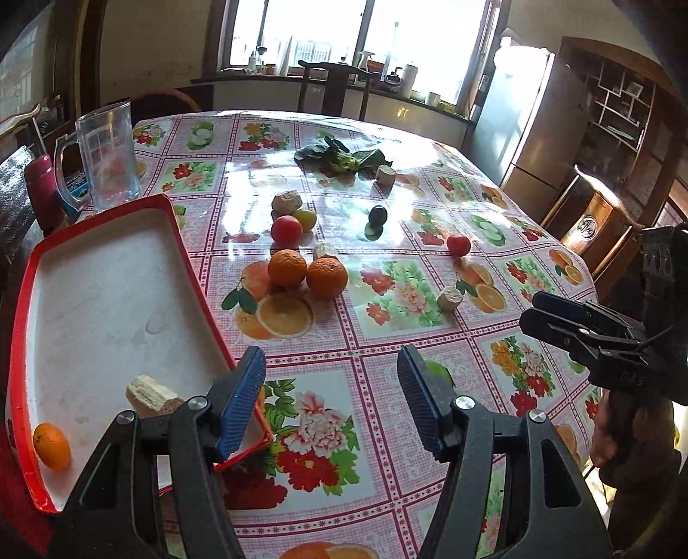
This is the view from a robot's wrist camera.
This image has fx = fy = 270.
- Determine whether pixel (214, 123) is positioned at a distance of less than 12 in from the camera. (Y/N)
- N
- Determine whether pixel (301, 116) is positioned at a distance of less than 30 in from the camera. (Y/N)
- Y
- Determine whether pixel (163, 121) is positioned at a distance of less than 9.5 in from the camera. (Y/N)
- N
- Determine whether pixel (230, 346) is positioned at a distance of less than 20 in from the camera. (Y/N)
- Y
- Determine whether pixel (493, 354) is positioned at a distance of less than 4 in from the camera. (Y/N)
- N
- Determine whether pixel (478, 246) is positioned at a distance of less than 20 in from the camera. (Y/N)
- Y
